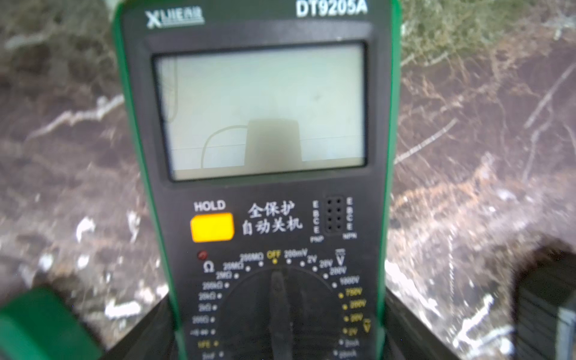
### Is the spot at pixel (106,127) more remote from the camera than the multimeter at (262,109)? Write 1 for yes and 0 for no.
1

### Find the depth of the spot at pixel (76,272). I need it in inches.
4.4 inches

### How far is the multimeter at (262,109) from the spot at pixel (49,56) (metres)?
0.108 metres

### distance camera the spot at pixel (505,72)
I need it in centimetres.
11.6 centimetres

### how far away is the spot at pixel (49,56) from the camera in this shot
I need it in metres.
0.090 metres

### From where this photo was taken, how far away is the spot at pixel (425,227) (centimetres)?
13.2 centimetres

